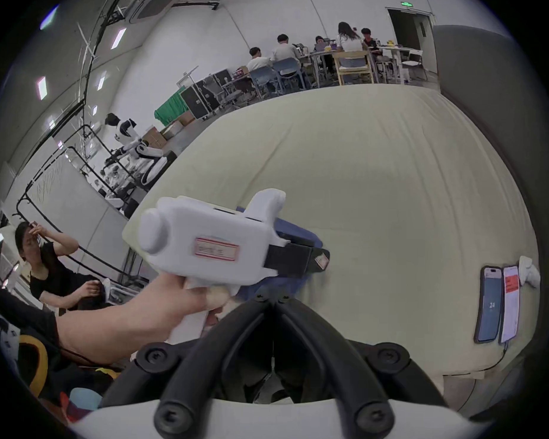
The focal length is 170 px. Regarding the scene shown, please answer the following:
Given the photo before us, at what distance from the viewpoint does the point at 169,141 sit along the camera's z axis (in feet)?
17.612

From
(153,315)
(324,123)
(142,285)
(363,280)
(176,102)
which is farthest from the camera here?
(176,102)

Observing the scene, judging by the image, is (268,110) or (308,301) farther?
(268,110)

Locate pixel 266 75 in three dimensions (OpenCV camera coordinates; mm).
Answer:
(-145, -2762, 2465)

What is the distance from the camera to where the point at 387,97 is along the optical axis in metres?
0.614

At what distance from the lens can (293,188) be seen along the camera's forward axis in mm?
453

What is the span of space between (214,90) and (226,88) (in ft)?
2.124

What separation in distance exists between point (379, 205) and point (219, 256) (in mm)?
342

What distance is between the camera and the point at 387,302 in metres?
0.220

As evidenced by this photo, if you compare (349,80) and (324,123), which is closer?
(324,123)

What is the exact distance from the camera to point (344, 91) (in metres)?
0.826

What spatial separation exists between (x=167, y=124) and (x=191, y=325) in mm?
9544

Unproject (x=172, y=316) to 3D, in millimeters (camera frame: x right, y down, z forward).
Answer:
(-104, 100, 134)

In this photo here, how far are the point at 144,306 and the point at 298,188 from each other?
16.25 inches

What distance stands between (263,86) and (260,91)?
20.5 centimetres

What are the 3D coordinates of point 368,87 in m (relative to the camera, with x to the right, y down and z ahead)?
(0.635, -0.889, 0.786)

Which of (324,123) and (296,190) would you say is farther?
(324,123)

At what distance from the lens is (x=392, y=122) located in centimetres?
47.3

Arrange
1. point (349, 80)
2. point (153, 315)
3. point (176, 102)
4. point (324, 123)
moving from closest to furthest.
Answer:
point (153, 315), point (324, 123), point (349, 80), point (176, 102)

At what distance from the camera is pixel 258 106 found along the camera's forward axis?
1181 millimetres

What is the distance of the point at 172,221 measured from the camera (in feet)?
0.380

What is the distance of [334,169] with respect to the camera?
1.439ft

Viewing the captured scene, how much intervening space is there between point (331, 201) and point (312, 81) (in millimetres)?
3664
